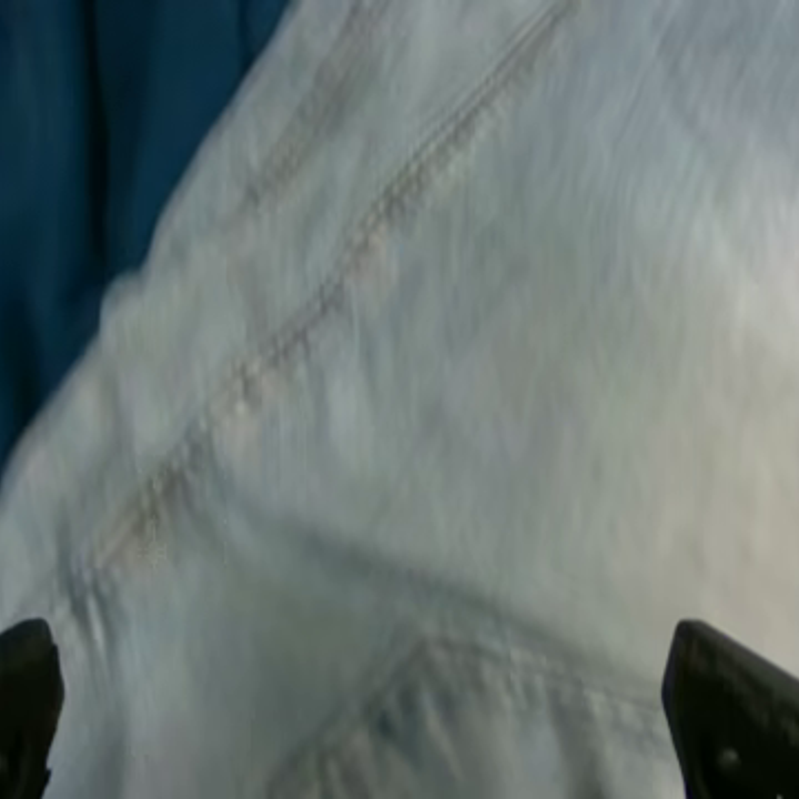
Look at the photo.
**Question:** You're trying to reach the denim located at column 518, row 398. Move left or right?
**Answer:** Right

**Question:** Tell me the along-axis distance from the gripper's tips to the denim located at column 518, row 398.
**Answer:** 82 millimetres

